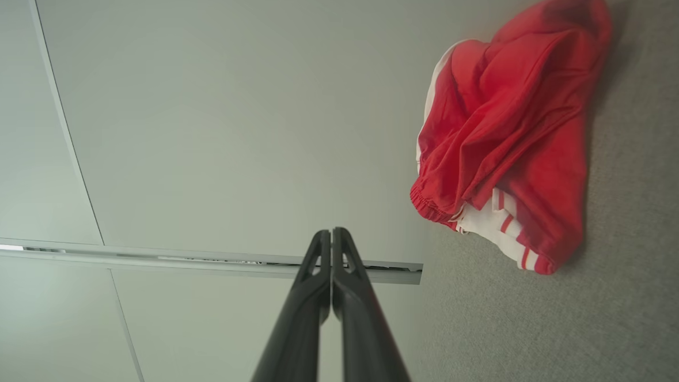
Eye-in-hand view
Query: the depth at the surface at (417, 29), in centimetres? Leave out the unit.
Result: 65.1
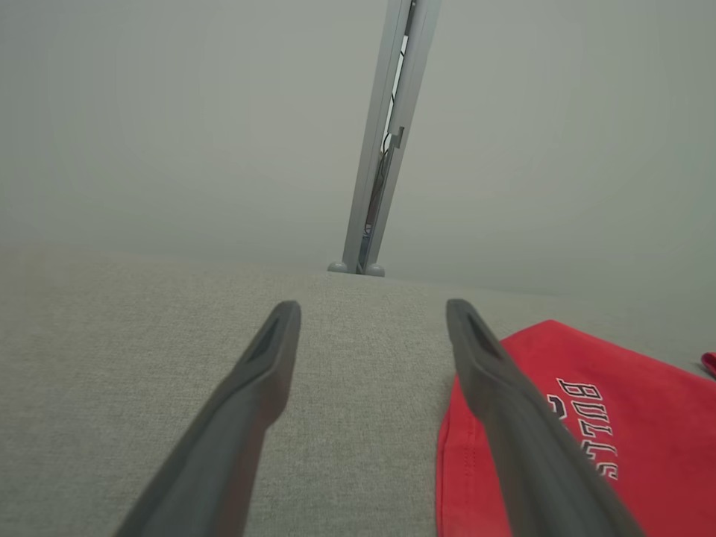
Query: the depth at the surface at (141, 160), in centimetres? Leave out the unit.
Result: 57.6
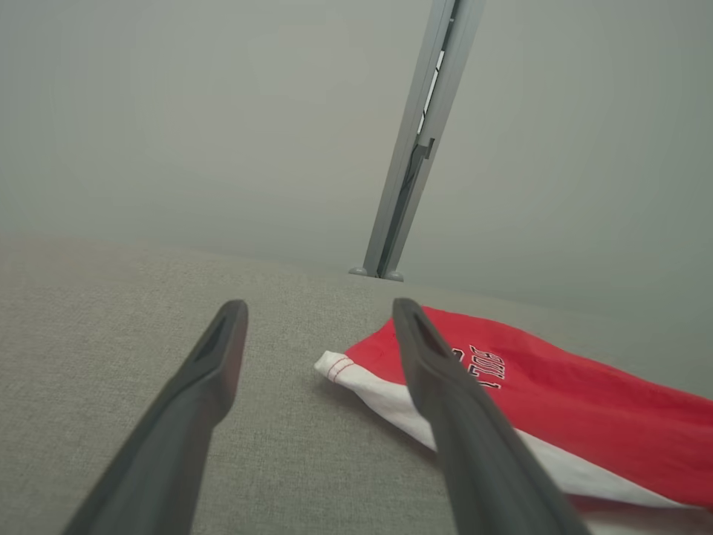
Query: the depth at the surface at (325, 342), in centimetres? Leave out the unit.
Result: 28.7
